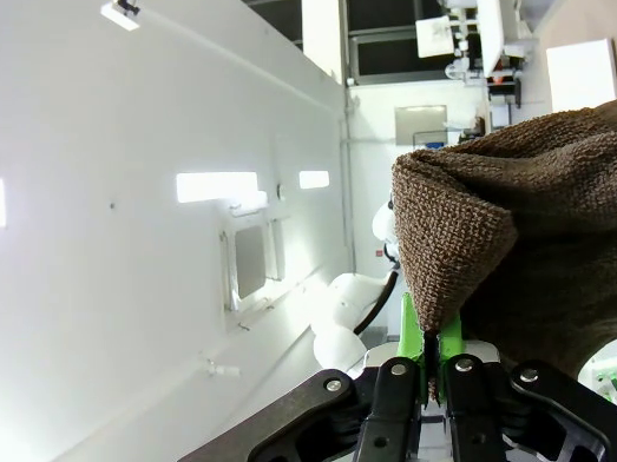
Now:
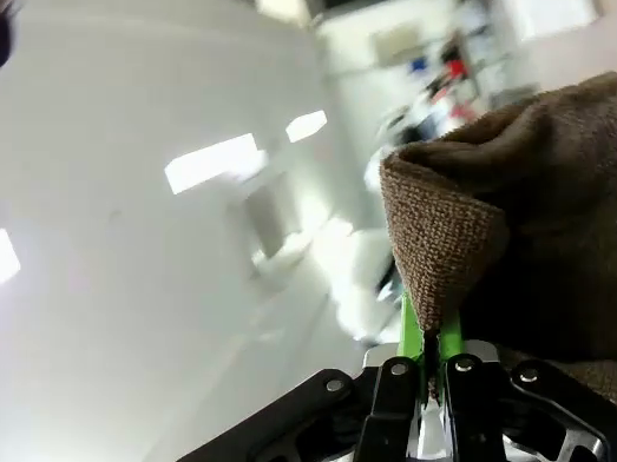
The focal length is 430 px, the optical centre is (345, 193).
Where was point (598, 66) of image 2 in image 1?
hidden
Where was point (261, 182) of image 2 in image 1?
[254, 221]
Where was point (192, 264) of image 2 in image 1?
[171, 277]
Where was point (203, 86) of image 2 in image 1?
[228, 112]
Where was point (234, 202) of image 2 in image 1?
[225, 231]
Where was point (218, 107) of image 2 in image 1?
[236, 137]
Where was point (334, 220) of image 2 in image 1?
[315, 277]
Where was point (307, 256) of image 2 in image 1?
[279, 306]
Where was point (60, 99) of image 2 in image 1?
[94, 78]
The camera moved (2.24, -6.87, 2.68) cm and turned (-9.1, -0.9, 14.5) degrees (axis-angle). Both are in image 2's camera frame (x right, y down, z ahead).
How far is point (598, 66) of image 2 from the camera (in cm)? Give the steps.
Match in image 1: hidden, so can't triangulate
Depth ≈ 51.7 cm
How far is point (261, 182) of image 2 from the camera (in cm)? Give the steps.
Match in image 1: (254, 221)
Lens distortion: small
Without the rotation = (254, 221) rotated by (9.1, 0.9, -14.5) degrees = (262, 174)
Shift in y = 174 - 182 = -8 px, too small to triangulate
Depth ≈ 337.1 cm
